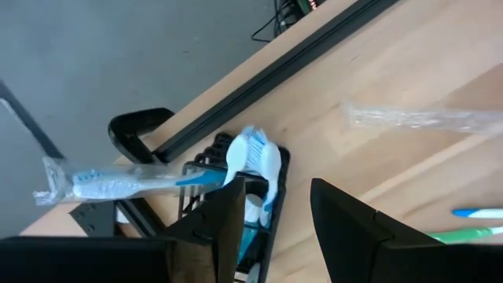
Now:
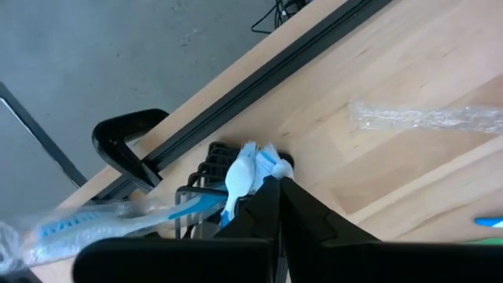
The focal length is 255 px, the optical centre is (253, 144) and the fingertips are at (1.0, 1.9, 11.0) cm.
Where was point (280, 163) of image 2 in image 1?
[268, 145]
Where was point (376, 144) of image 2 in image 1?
[365, 140]
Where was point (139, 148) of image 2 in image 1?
[149, 141]
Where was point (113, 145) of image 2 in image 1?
[127, 137]
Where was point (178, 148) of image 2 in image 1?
[184, 142]
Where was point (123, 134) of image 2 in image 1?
[136, 128]
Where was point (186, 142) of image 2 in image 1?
[192, 137]
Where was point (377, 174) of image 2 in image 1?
[366, 167]
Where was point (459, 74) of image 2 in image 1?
[436, 79]
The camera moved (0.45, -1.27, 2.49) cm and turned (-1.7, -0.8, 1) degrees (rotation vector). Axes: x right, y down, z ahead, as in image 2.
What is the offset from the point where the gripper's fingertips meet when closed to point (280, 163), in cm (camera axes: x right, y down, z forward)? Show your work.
Match in image 1: (268, 145)
Lens distortion: small
Without the rotation = (268, 145) rotated by (1.7, 0.8, -1) degrees = (272, 137)
Disparity in y = 137 - 163 = -26 px
Pixels from centre = 137 - 144 = -7 px
Depth = (focal length × move down - pixels from centre × move ahead) / disparity = (255 × (-1.27) - (-7) × 2.49) / (-26) = (-323.85 - (-17.43)) / (-26) = -306.42 / (-26) = 11.8 cm
Right of the camera = (x - centre x) × depth / focal length = (280 - 253) × 11.8 / 255 = 1.2 cm
Down from the camera = (y - centre y) × depth / focal length = (163 - 144) × 11.8 / 255 = 0.9 cm
Offset = (right, down, depth) - fingertips = (1.2, 0.9, 11.8) - (1.0, 1.9, 11.0) = (0.2, -1.0, 0.8) cm
Between the fingers? maybe
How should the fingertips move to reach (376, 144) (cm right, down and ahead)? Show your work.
Match in image 1: (365, 140)
Lens distortion: small, but there's too little parallax to triangulate reliably
Depth ≈ 23.0 cm
Right of the camera = (x - centre x) × depth / focal length = (376 - 253) × 23.0 / 255 = 11.1 cm
Down from the camera = (y - centre y) × depth / focal length = (144 - 144) × 23.0 / 255 = 0.0 cm
Offset = (right, down, depth) - fingertips = (11.1, 0.0, 23.0) - (1.0, 1.9, 11.0) = (10.1, -1.9, 12.0) cm
Between the fingers? no
